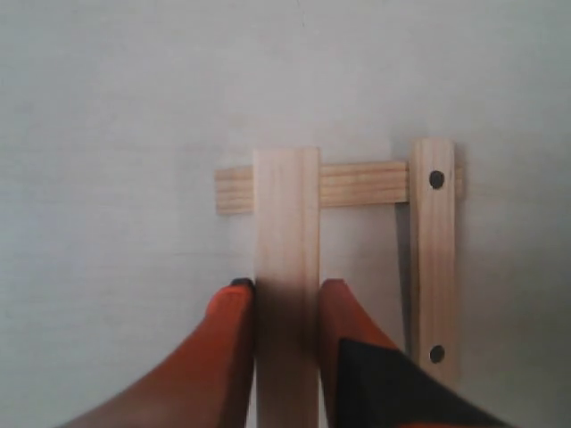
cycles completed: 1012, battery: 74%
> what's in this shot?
Reddish gripper fingers hold a plain wooden strip over a pale grey surface, with a crosspiece and another strip with two dark holes nearby.
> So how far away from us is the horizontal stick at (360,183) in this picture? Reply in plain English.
The horizontal stick at (360,183) sits 18.1 cm from the camera.
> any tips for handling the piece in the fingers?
Grip it by the flat sides and keep it straight.
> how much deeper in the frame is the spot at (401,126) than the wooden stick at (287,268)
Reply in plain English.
Subtracting the depth of the wooden stick at (287,268) from that of the spot at (401,126) gives 8.7 cm.
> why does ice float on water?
Ice is less dense than liquid water because its molecules spread out as it freezes.
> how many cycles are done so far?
1012 cycles
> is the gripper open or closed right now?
It's closed around something held between its fingers.
